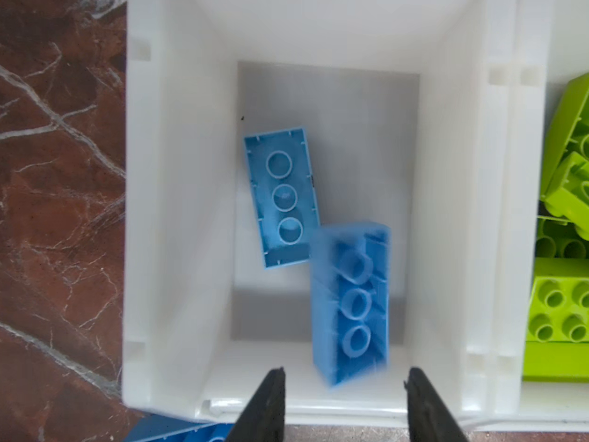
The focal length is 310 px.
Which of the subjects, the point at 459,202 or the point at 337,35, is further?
the point at 337,35

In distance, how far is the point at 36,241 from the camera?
0.201 metres

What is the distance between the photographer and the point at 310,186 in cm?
16.5

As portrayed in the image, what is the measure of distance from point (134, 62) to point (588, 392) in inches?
8.93

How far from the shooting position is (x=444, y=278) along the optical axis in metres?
0.117

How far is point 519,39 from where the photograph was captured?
0.087 metres

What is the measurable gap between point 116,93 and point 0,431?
0.193m

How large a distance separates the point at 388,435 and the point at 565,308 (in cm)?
12.2

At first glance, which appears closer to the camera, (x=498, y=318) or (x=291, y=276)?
(x=498, y=318)

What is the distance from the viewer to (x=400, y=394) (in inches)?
5.55

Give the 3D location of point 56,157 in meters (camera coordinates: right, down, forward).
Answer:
(-0.128, -0.033, 0.195)

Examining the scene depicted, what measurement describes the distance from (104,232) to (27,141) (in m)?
0.061

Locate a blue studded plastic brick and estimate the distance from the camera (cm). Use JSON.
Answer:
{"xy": [352, 304], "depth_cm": 13.3}

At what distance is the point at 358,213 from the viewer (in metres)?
0.174

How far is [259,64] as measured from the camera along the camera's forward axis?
6.77 inches

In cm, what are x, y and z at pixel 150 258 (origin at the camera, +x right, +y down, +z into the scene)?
(-4.4, 1.1, 11.0)

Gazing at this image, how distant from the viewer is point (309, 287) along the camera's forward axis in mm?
181

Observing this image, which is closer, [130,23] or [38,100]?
[130,23]
